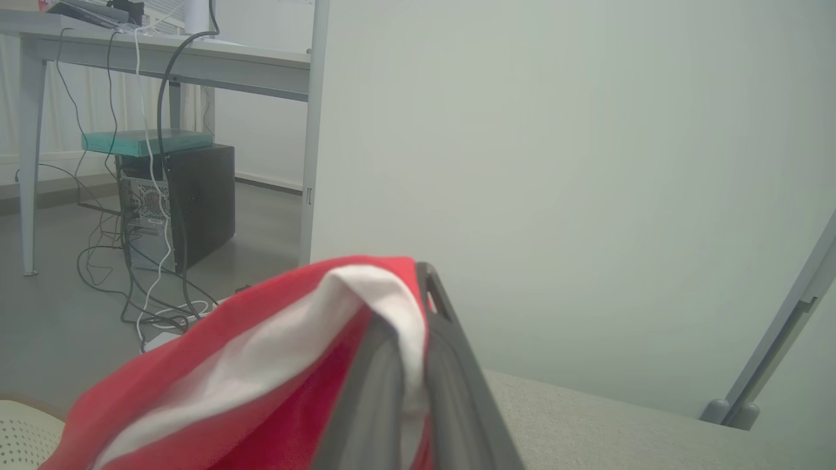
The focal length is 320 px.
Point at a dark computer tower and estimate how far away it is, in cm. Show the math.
Location: (196, 178)
Endpoints: (125, 217), (234, 204)
Size in pixels = √((234 - 125)² + (217 - 204)²) = 110 px
Real size ≈ 46.0 cm
Depth = focal length × real size / size in pixels = 320 × 46.0 / 110 = 133.8 cm
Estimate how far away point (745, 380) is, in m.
0.635
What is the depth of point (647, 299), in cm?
61.7
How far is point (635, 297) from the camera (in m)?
0.619
